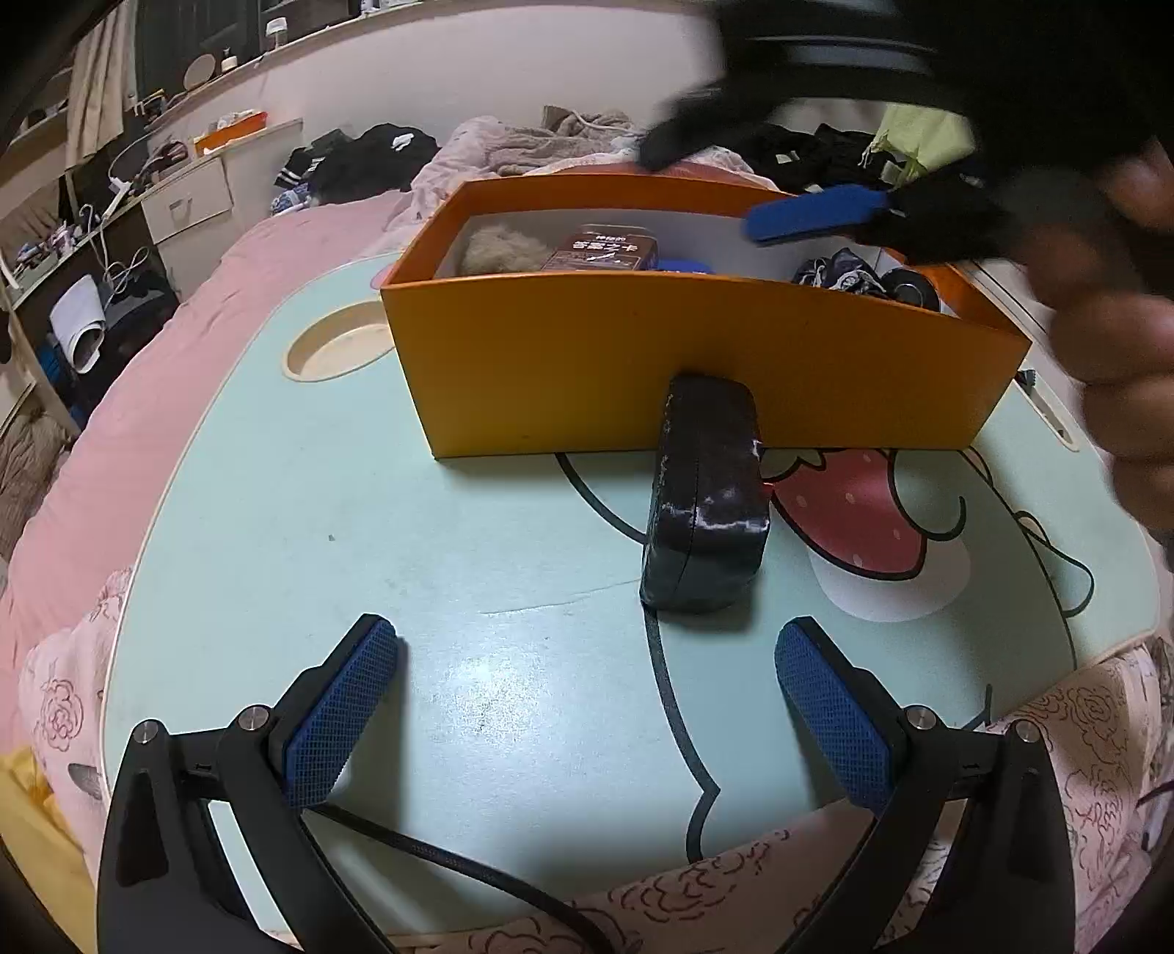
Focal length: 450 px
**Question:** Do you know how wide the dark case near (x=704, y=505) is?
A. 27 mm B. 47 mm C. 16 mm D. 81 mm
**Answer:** A

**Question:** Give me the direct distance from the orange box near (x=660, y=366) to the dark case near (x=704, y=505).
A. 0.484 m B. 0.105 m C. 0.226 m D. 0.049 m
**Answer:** D

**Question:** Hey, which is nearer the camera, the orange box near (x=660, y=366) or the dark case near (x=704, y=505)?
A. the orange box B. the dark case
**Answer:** B

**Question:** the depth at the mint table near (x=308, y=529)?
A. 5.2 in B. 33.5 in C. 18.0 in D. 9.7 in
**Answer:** A

